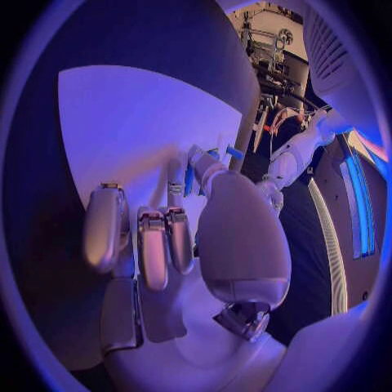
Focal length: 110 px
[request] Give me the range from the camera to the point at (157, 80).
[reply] 73 mm or so.
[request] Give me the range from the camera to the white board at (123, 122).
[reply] 68 mm or so.
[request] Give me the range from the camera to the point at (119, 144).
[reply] 72 mm or so.
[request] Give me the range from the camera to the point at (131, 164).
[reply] 88 mm or so.
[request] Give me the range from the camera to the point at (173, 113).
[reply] 102 mm or so.
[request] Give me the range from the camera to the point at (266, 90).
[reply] 448 mm or so.
